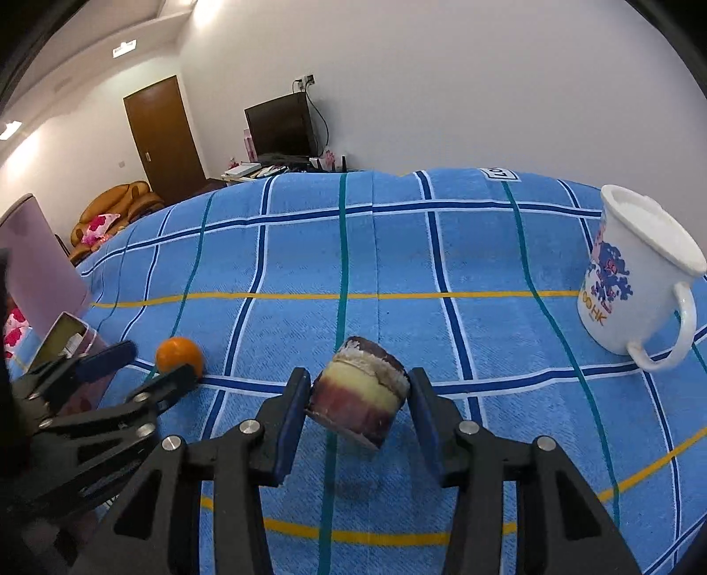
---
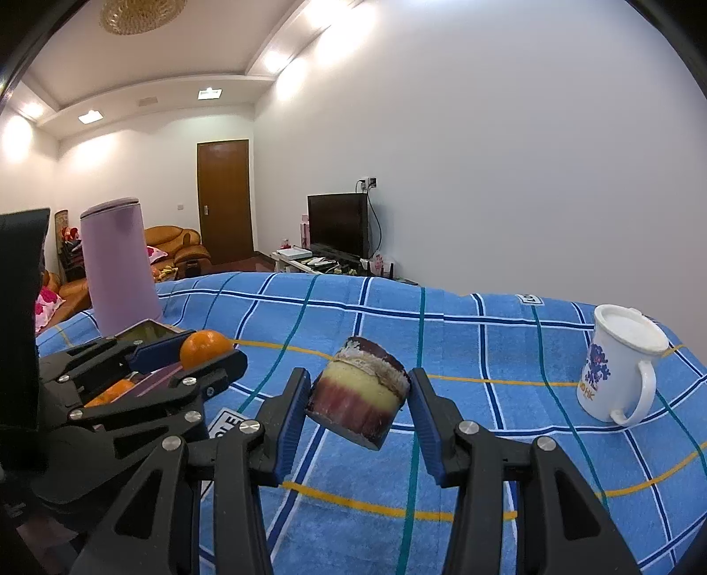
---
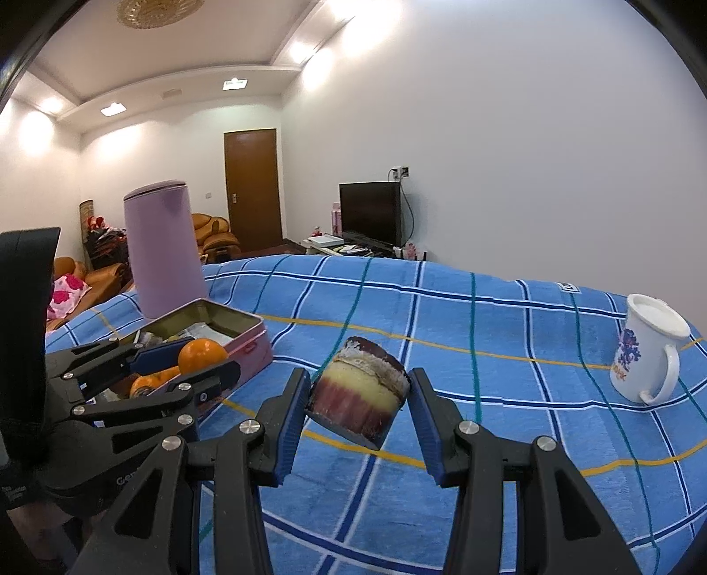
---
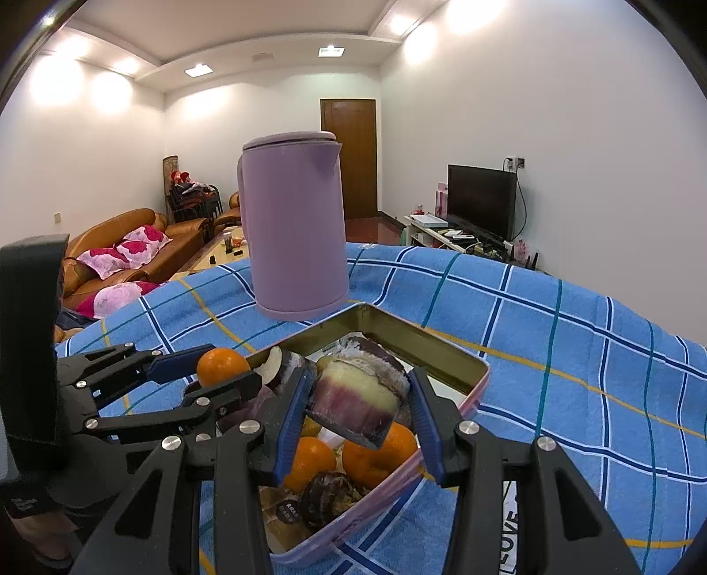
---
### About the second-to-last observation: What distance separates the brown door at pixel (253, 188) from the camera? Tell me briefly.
Close to 3863 mm.

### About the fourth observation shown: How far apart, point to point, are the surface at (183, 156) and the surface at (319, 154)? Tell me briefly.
Close to 4555 mm.

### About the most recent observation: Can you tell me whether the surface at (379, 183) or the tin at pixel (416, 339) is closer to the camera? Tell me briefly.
Should be the tin at pixel (416, 339).

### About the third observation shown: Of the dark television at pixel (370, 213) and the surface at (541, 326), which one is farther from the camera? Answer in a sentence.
The dark television at pixel (370, 213) is further away.

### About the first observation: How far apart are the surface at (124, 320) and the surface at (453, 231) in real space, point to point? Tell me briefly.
Looks like 350 mm.

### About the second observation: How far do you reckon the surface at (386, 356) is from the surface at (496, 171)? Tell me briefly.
Roughly 1304 mm in a straight line.

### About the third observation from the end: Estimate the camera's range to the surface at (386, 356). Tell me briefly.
103 mm.

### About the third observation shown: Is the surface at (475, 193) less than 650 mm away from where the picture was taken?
no

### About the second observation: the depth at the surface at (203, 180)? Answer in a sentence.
It's 3420 mm away.

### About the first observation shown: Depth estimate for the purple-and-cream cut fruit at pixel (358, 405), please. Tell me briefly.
Looks like 93 mm.

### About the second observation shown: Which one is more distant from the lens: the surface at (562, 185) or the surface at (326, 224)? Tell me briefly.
The surface at (326, 224).

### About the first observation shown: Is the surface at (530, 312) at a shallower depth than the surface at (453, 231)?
yes

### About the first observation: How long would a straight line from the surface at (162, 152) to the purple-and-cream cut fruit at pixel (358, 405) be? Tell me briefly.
Best guess: 4478 mm.

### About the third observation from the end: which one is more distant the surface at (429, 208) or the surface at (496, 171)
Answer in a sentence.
The farther one is the surface at (429, 208).

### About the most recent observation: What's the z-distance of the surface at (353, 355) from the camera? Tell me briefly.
Estimated at 105 mm.

